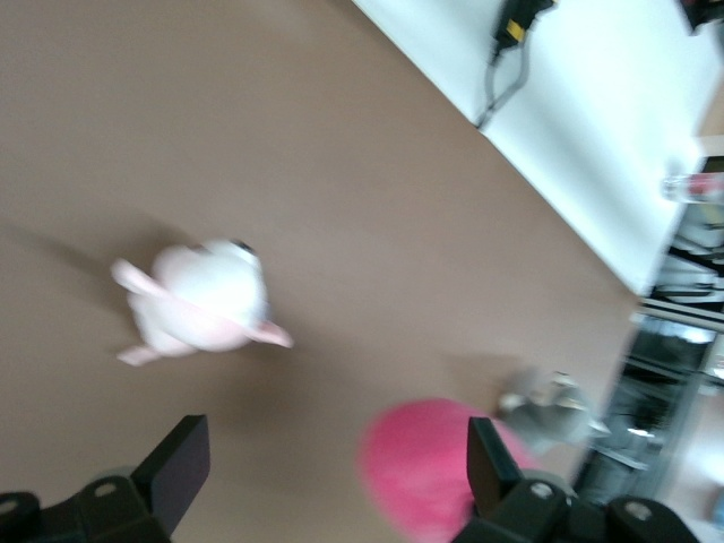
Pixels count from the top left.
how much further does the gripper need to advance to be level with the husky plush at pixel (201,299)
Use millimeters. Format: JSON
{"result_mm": 232}
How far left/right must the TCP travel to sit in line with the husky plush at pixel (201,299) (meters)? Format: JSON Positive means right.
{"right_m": -0.137}
